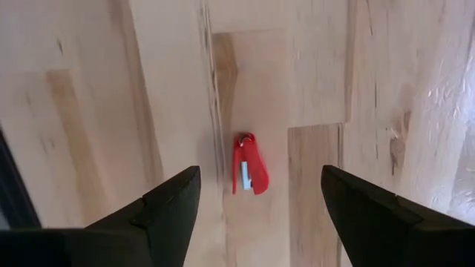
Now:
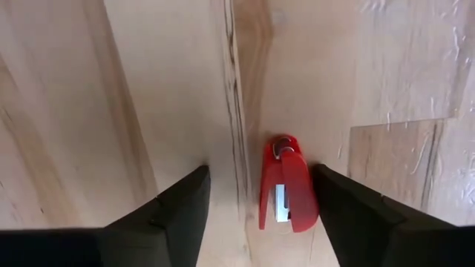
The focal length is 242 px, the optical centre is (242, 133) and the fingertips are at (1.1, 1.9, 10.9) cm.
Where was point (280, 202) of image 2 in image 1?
[244, 174]
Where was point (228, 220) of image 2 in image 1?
[210, 196]
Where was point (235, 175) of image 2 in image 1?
[216, 162]
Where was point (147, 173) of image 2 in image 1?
[157, 163]
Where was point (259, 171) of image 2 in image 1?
[231, 157]
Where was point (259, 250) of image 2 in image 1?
[232, 213]
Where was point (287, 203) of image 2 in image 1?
[249, 175]
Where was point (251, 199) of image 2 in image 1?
[226, 177]
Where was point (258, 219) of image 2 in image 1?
[232, 187]
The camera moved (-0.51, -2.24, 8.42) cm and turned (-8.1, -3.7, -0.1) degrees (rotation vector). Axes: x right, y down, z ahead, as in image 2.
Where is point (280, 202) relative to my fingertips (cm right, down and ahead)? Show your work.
In image 1: (244, 174)
Lens distortion: small
With the camera's turn undone = (244, 174) rotated by (8.1, 3.7, 0.1) degrees = (260, 139)
Parallax in y = 139 - 202 = -63 px
Pixels from centre = 139 - 133 = 6 px
Depth = (focal length * move down - pixels from centre * move ahead) / parallax = (242 * (-2.24) - 6 * 8.42) / (-63) = (-542.08 - 50.52) / (-63) = -592.6 / (-63) = 9.4 cm
Right of the camera = (x - centre x) * depth / focal length = (280 - 242) * 9.4 / 242 = 1.5 cm
Down from the camera = (y - centre y) * depth / focal length = (202 - 133) * 9.4 / 242 = 2.7 cm
Offset = (right, down, depth) - fingertips = (1.5, 2.7, 9.4) - (1.1, 1.9, 10.9) = (0.4, 0.8, -1.5) cm
Would closing now pinch that exact spot? yes
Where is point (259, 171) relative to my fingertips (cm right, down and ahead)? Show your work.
In image 1: (231, 157)
Lens distortion: small
With the camera's turn undone = (231, 157) rotated by (8.1, 3.7, 0.1) degrees = (247, 123)
Parallax in y = 123 - 171 = -48 px
Pixels from centre = 123 - 133 = -10 px
Depth = (focal length * move down - pixels from centre * move ahead) / parallax = (242 * (-2.24) - (-10) * 8.42) / (-48) = (-542.08 - (-84.2)) / (-48) = -457.88 / (-48) = 9.5 cm
Right of the camera = (x - centre x) * depth / focal length = (259 - 242) * 9.5 / 242 = 0.7 cm
Down from the camera = (y - centre y) * depth / focal length = (171 - 133) * 9.5 / 242 = 1.5 cm
Offset = (right, down, depth) - fingertips = (0.7, 1.5, 9.5) - (1.1, 1.9, 10.9) = (-0.4, -0.4, -1.4) cm
Would closing now pinch that exact spot? yes
